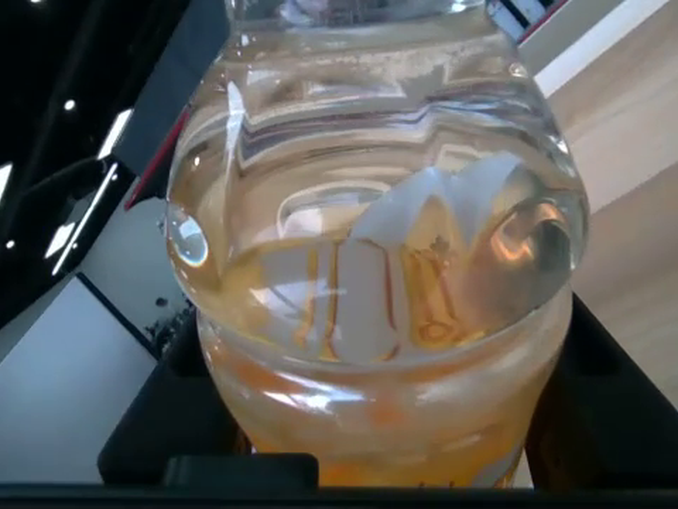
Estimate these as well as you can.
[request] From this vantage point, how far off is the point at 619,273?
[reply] About 396 mm.
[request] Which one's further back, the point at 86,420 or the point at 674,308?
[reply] The point at 86,420.
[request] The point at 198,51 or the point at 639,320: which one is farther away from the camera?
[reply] The point at 198,51.
